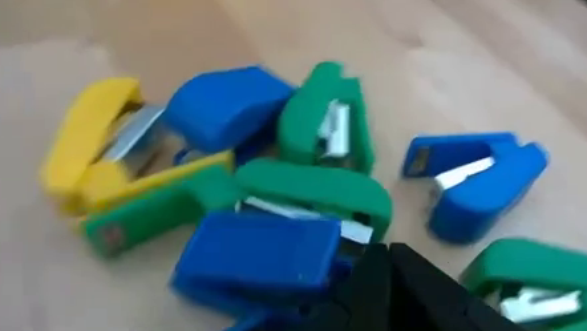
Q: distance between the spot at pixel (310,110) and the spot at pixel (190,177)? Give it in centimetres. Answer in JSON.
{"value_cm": 3.8}
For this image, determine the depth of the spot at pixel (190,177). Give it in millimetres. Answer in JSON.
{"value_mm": 105}
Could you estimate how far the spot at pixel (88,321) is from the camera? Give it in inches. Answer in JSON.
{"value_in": 3.8}
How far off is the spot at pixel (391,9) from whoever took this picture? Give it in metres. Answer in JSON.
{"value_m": 0.191}
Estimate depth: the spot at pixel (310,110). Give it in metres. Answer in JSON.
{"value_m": 0.121}
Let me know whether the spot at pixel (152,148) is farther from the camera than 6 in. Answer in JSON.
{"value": false}
